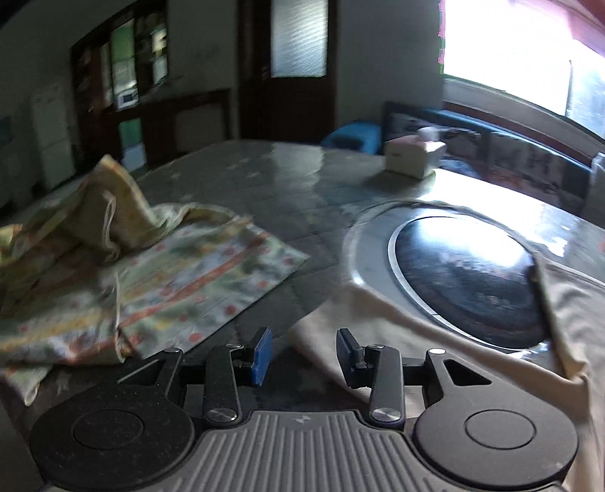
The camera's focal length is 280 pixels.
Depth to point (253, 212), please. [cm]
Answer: Roughly 35.3 cm.
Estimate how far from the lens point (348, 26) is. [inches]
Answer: Roughly 58.4 in.
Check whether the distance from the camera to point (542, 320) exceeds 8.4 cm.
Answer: Yes.
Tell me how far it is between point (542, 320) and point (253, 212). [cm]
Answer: Roughly 36.5 cm.
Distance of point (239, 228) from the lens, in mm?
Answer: Roughly 296 mm.
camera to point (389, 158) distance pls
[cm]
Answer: Roughly 48.7 cm.
